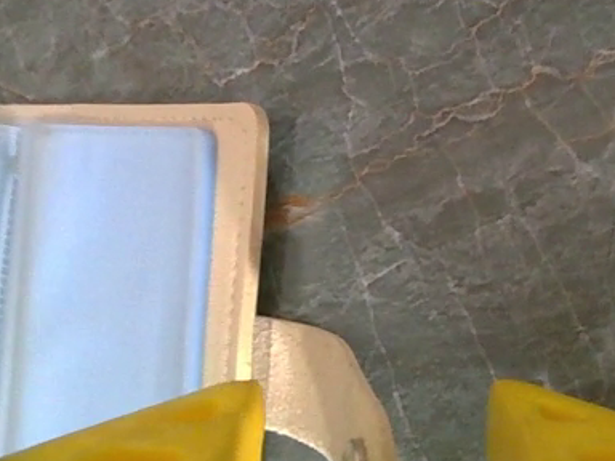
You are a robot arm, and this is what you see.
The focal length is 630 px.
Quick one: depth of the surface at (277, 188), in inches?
approx. 5.0in

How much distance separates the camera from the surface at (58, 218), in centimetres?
approx. 14.8cm

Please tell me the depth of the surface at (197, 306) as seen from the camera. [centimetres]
approx. 13.0cm

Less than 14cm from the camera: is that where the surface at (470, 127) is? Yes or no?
yes

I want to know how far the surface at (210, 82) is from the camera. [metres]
approx. 0.137m

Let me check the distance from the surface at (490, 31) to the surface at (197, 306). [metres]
approx. 0.077m

